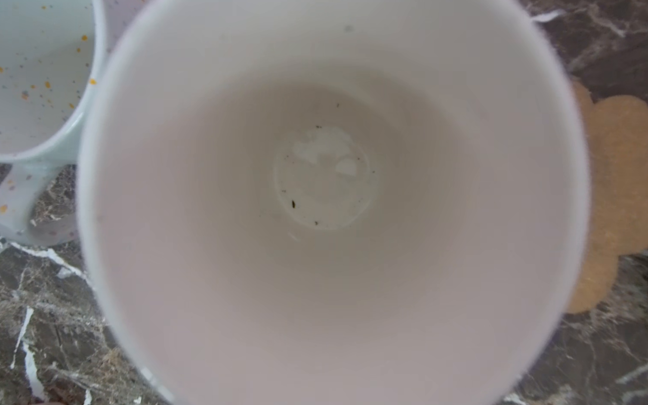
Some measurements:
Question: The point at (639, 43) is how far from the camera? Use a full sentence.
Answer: From where the picture was taken, the point at (639, 43) is about 0.168 meters away.

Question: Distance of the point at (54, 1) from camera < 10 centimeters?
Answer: No

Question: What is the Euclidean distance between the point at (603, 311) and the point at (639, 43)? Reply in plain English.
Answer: Straight-line distance, the point at (603, 311) to the point at (639, 43): 0.147 meters.

